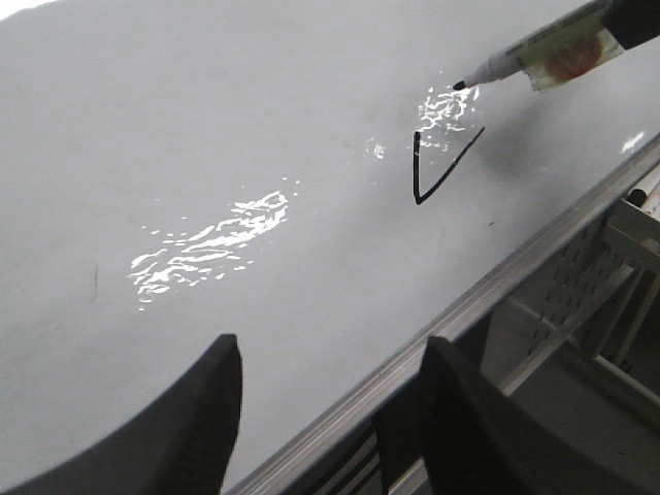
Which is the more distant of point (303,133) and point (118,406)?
Point (303,133)
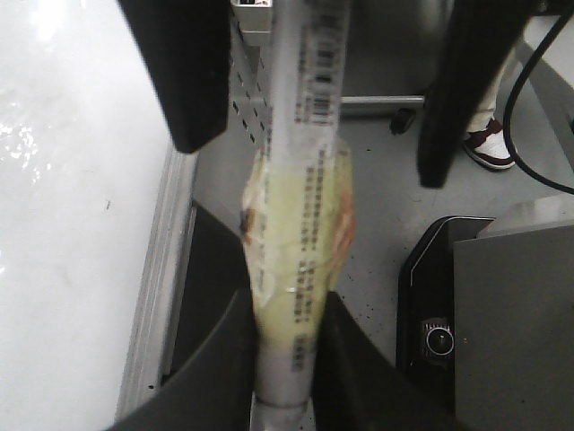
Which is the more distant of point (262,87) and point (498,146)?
Point (498,146)
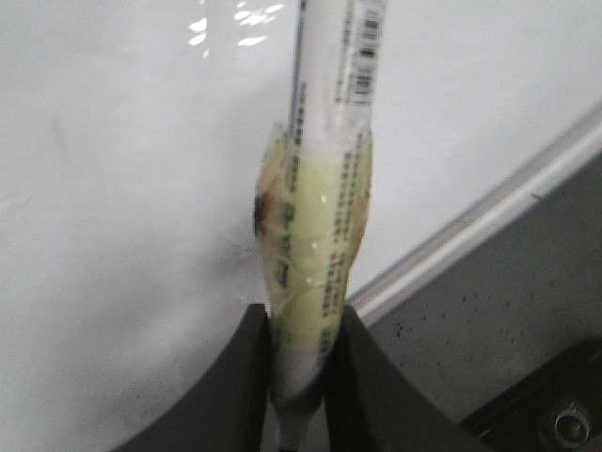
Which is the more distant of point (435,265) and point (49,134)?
Point (435,265)
